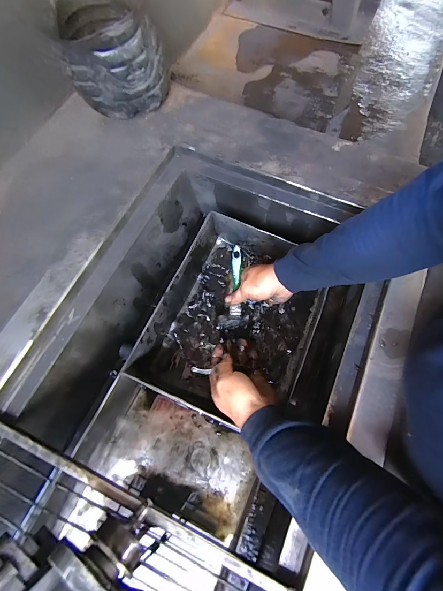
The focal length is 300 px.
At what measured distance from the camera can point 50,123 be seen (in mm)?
574

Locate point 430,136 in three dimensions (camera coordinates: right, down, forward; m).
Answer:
(0.997, -0.759, 1.197)

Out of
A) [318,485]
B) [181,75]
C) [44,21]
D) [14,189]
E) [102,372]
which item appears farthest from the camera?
[181,75]

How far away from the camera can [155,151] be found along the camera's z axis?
53.9cm

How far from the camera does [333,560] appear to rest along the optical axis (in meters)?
0.286

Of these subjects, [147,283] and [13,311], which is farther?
[147,283]

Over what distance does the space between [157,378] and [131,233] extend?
27.5 cm

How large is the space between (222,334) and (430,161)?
4.692 ft

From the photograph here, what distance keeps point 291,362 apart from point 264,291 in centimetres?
17.8

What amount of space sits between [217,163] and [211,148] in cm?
2.9

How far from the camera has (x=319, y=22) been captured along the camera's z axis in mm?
733

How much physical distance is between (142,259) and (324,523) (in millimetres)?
471

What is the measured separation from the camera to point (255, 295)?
1.650 feet

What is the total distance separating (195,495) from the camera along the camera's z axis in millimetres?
571

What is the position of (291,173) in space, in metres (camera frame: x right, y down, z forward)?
(0.127, -0.220, 0.489)

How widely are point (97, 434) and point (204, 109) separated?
1.982 ft

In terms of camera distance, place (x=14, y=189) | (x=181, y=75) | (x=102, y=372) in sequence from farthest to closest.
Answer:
1. (x=181, y=75)
2. (x=102, y=372)
3. (x=14, y=189)

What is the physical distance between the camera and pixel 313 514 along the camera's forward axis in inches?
12.27

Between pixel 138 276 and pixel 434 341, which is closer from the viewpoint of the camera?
pixel 434 341

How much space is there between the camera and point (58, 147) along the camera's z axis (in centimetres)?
55.9

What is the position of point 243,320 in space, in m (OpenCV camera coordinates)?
(0.049, 0.041, 0.588)

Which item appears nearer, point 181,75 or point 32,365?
point 32,365

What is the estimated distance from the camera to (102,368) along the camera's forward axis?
2.106ft
